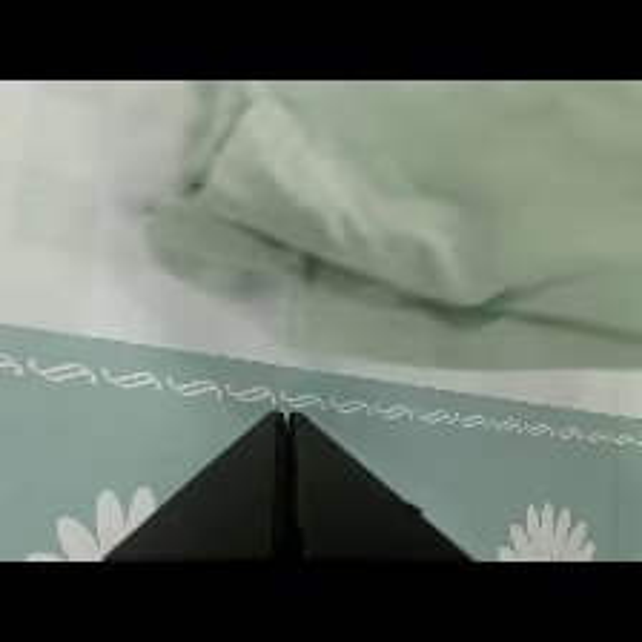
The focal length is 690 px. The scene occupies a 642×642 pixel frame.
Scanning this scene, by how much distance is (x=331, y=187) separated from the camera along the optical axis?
42.6cm

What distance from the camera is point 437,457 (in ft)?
1.48

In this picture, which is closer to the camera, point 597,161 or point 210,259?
point 210,259

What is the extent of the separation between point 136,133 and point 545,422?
0.35 meters

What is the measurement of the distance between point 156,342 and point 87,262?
5.3 cm

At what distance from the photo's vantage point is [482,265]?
1.609 ft

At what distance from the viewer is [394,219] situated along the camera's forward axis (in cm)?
45.0

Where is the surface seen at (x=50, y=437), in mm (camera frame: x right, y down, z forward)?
(-117, 49, 323)

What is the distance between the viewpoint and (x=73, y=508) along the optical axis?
1.067 feet

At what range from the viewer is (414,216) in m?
0.46

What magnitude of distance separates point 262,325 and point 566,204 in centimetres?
29.7

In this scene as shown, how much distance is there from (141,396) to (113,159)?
0.12 m

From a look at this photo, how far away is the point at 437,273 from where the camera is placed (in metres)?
0.47

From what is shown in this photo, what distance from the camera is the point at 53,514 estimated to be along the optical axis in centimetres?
32.0

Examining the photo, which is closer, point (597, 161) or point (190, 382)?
point (190, 382)

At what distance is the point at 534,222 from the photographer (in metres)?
0.53

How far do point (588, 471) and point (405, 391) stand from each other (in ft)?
0.63

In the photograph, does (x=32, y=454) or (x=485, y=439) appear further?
(x=485, y=439)

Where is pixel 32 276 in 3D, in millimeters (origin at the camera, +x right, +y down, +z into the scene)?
(-126, -26, 326)

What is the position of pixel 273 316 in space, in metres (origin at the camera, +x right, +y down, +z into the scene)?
(-0.015, -0.009, 0.395)

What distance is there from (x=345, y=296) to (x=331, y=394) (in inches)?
2.39
